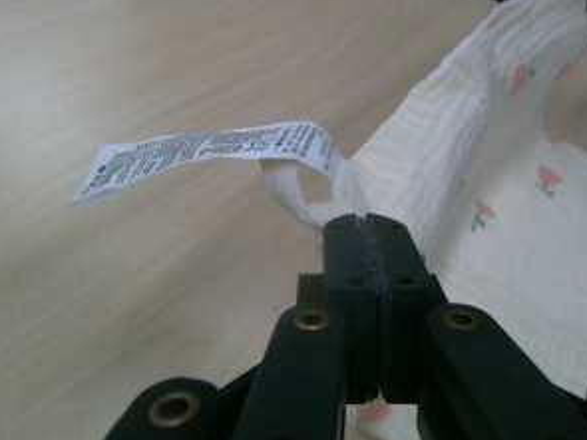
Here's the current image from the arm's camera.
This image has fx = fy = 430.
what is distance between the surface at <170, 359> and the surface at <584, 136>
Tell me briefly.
roughly 13.9 inches
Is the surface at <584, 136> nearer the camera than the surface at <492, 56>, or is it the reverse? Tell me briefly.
Closer: the surface at <492, 56>
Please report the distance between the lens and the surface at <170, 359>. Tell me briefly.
Roughly 7.4 inches from the viewpoint.
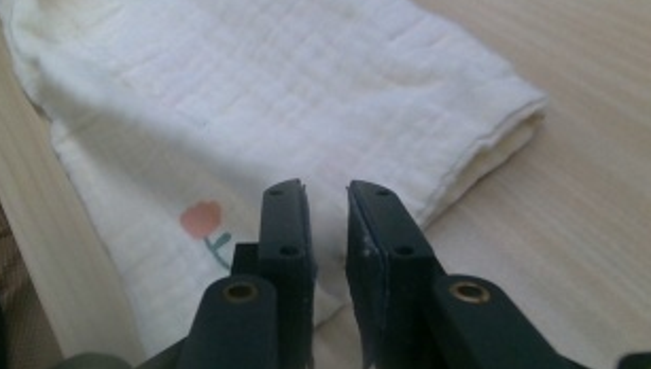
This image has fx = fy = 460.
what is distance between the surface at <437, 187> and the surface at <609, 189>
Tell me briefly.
roughly 2.0 inches
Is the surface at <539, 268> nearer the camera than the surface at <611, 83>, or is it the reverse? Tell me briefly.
Closer: the surface at <539, 268>
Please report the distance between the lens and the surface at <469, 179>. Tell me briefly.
Roughly 5.9 inches from the viewpoint.
